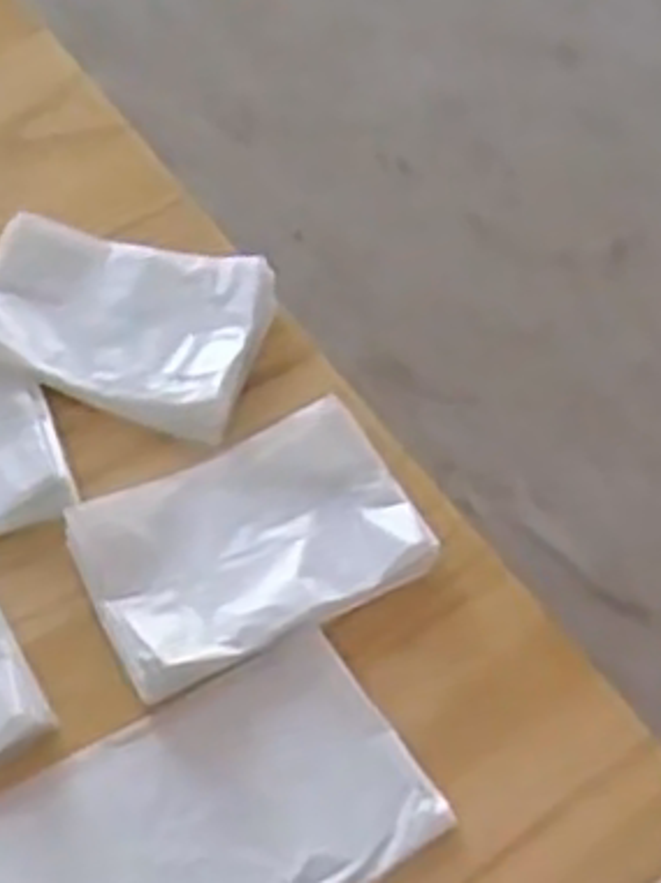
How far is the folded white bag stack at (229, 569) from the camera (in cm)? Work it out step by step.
Edge pixels: (96, 613), (391, 471)
Physical size ≈ 13.3 cm
Size in pixels = √((391 - 96)² + (613 - 471)²) = 327 px
Focal length ≈ 1470 px
Depth = focal length · physical size / size in pixels = 1470 · 13.3 / 327 = 59.8 cm
